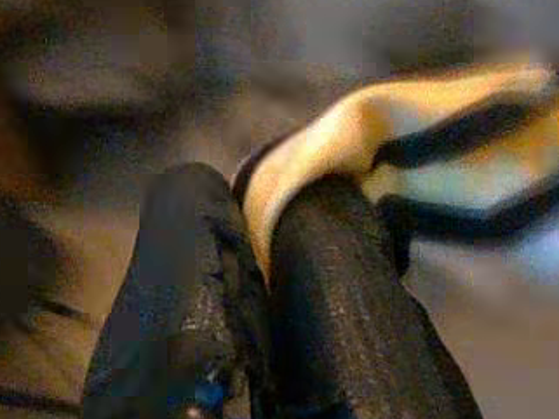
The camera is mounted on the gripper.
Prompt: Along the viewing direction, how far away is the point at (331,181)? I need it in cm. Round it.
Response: It's roughly 9 cm from the lens.

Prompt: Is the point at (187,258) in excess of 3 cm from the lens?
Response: Yes

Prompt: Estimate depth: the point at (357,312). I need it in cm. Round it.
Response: Roughly 7 cm.

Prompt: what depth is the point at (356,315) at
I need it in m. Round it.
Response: Somewhere near 0.07 m.

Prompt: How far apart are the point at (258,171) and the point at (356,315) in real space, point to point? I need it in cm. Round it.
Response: ~3 cm

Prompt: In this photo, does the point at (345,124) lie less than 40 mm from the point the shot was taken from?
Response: No

